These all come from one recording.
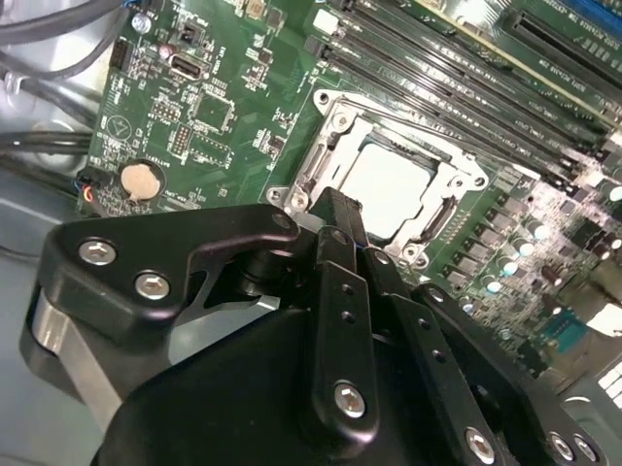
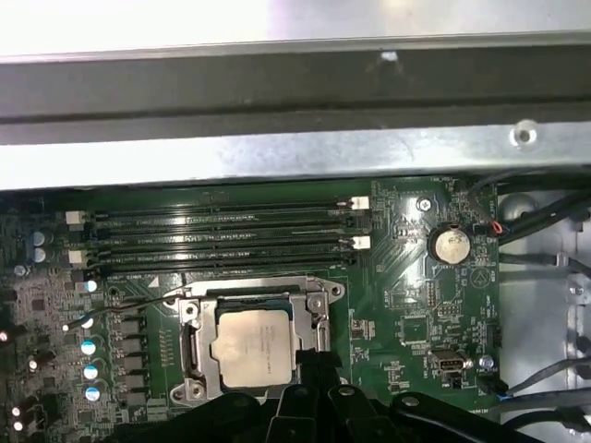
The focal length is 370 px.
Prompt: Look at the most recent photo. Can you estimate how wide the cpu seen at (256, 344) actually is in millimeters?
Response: 45mm

